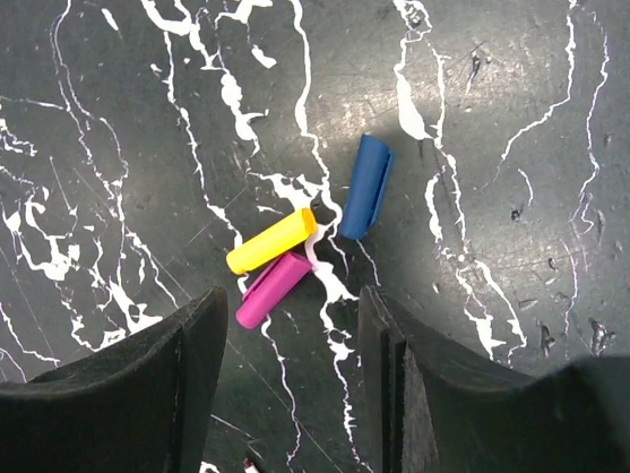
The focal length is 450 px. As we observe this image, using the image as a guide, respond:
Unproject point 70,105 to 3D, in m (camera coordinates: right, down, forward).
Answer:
(-0.110, -0.059, 0.201)

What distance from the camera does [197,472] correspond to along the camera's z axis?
0.352 feet

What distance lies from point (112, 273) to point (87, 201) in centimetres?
3.6

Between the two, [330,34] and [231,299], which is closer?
[330,34]

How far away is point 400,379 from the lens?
0.09 metres

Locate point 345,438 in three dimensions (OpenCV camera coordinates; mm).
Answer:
(15, 98, 214)

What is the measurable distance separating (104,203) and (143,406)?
16.0 cm

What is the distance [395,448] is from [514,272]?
121 mm

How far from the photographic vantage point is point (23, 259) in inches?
8.67

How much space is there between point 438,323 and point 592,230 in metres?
0.07

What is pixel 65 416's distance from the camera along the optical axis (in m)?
0.05

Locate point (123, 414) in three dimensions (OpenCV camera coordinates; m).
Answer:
(-0.027, 0.026, 0.063)

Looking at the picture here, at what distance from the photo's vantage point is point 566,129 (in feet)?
0.57

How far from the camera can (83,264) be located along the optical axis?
216 millimetres

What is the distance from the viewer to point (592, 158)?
6.83 inches

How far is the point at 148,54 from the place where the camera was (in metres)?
0.19

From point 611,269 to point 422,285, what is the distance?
0.08 m

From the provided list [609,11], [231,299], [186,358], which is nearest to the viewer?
[186,358]

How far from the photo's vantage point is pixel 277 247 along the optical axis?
18.9cm

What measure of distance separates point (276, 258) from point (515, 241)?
0.10 metres

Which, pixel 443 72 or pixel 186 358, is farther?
pixel 443 72

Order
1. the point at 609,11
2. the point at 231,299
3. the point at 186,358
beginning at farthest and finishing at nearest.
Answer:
the point at 231,299 → the point at 609,11 → the point at 186,358
